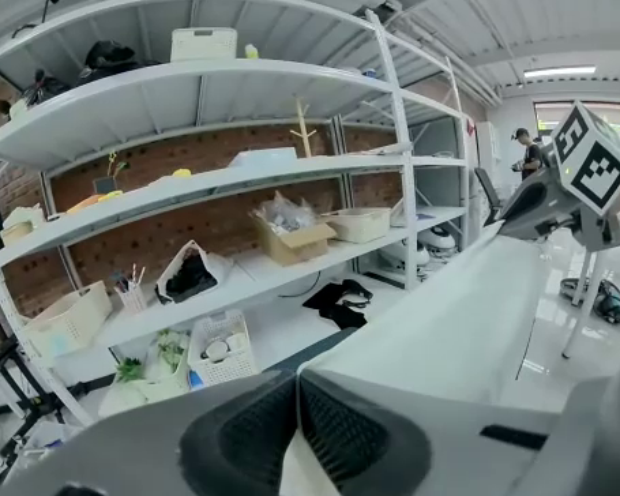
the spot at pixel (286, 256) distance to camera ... 0.846 m
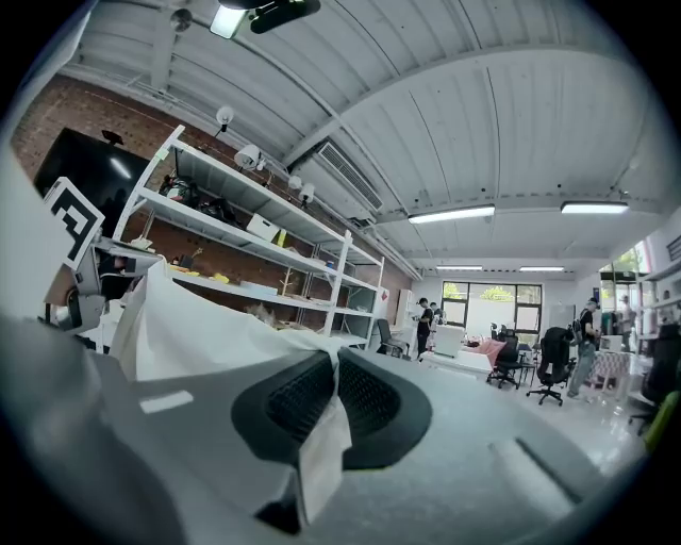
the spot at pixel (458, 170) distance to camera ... 1.500 m
